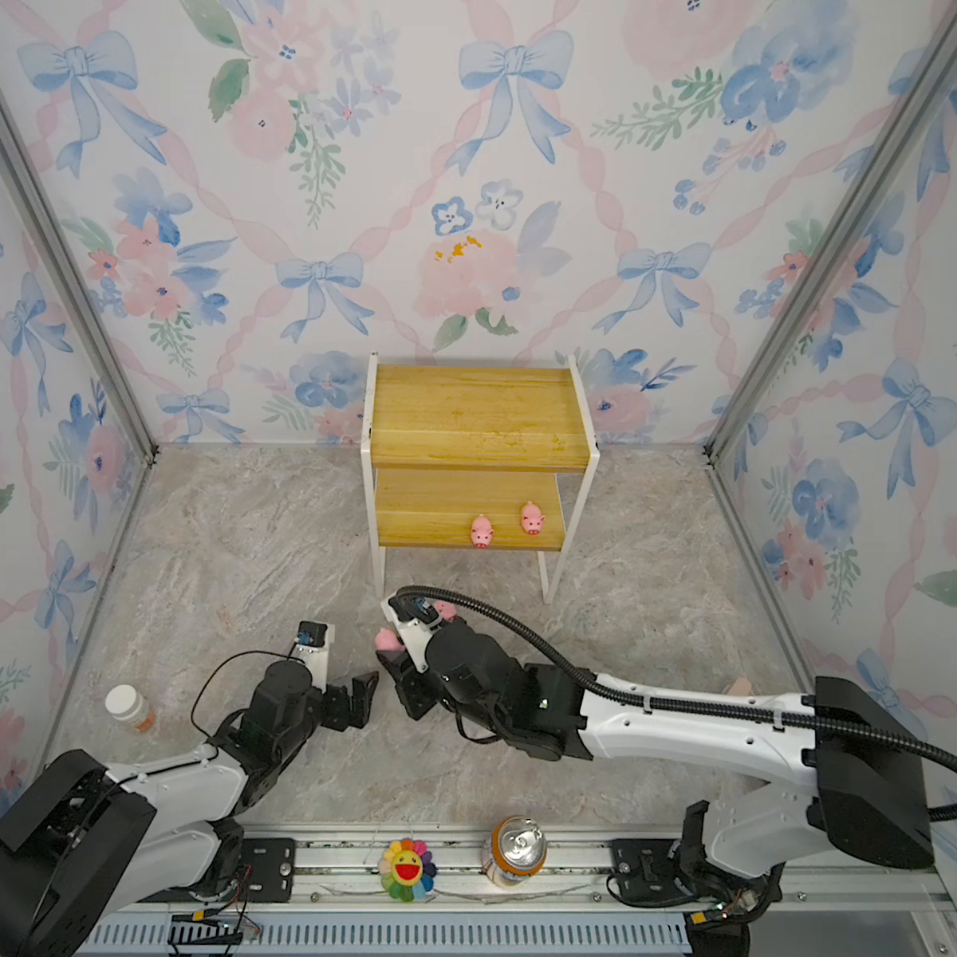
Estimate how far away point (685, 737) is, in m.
0.486
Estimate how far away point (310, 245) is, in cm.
93.8
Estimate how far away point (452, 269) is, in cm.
97.1
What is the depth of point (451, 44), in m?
0.748
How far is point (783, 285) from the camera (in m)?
0.978
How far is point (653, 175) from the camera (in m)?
0.855
